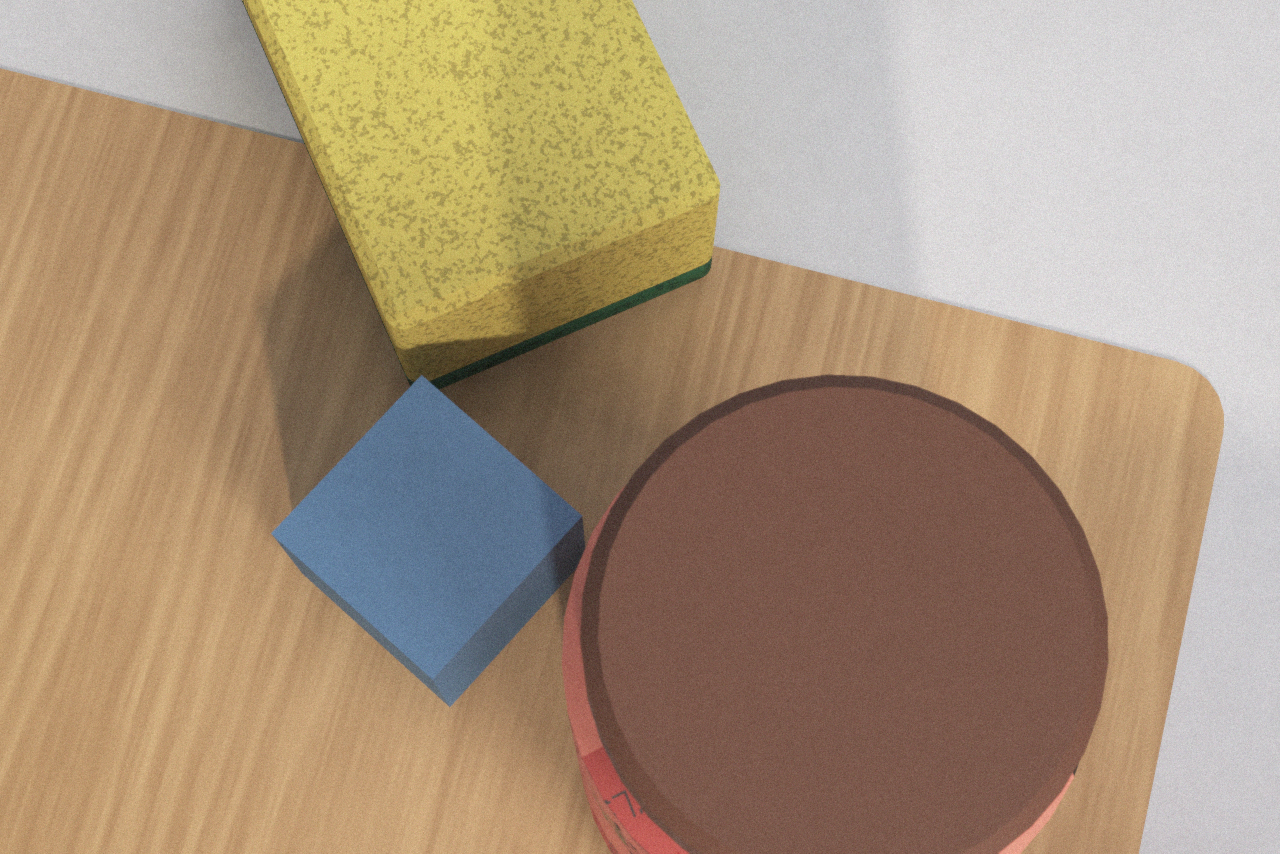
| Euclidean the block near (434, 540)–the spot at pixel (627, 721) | 10.1 centimetres |
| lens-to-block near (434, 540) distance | 33.2 centimetres |
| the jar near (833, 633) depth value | 23.9 centimetres |
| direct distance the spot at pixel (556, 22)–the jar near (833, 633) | 14.1 centimetres |
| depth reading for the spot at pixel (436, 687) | 33.8 centimetres |
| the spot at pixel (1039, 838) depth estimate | 35.5 centimetres |
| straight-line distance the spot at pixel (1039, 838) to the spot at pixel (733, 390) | 8.9 centimetres |
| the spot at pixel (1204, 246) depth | 38.0 centimetres |
